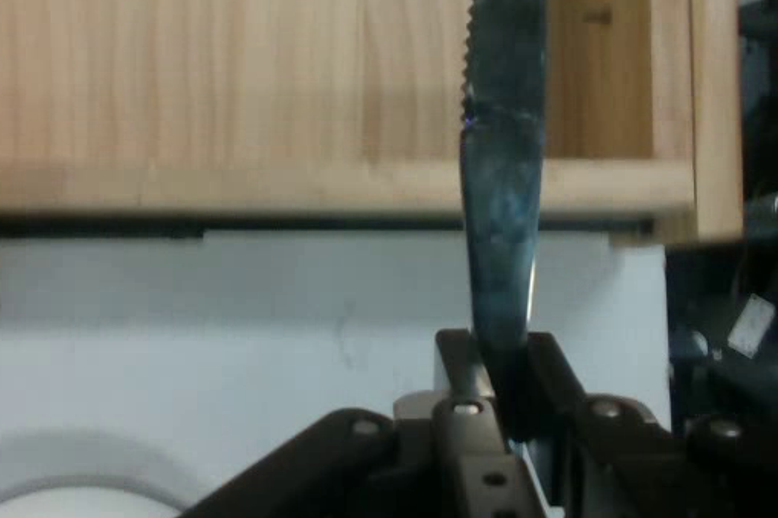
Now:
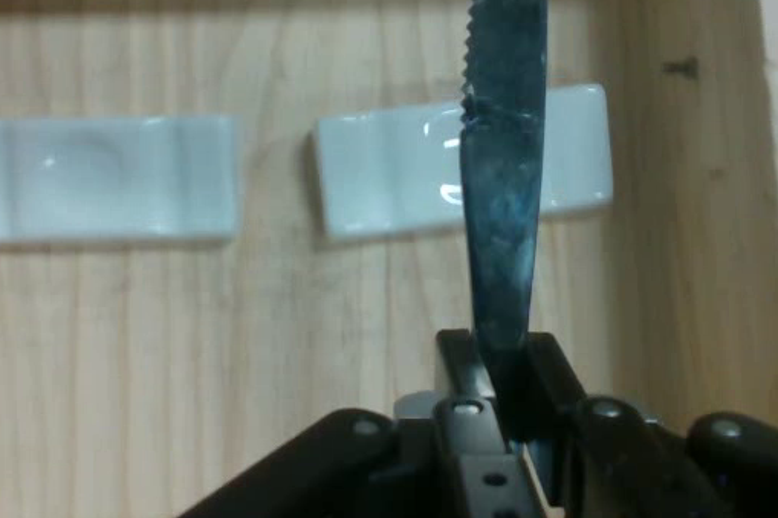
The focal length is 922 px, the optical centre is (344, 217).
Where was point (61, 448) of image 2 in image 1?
[103, 27]
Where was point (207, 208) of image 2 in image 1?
out of view
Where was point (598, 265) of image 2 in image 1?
out of view
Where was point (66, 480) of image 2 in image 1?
[107, 51]
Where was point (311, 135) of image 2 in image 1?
out of view
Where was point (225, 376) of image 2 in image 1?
out of view
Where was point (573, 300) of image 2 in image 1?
out of view
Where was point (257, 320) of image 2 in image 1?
out of view
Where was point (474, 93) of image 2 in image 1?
moved
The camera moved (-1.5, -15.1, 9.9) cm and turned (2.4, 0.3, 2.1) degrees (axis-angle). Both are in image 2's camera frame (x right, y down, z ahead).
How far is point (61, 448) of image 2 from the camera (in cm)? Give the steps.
Same point in image 1: (103, 27)
Lens distortion: small
Corrected for the turn = (103, 27) rotated by (-2.4, -0.3, -2.1) degrees = (94, 76)
Parallax in y = 76 − 448 = -372 px
Pixels from centre = 76 − 217 = -141 px
Depth = (focal length × move down − pixels from centre × move ahead) / parallax = (922 × (-15.1) − (-141) × 9.9) / (-372) = (-13922.2 − (-1395.9)) / (-372) = -12526.3 / (-372) = 33.7 cm
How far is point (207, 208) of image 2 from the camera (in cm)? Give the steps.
Same point in image 1: out of view, so can't triangulate
Depth ≈ 33.3 cm
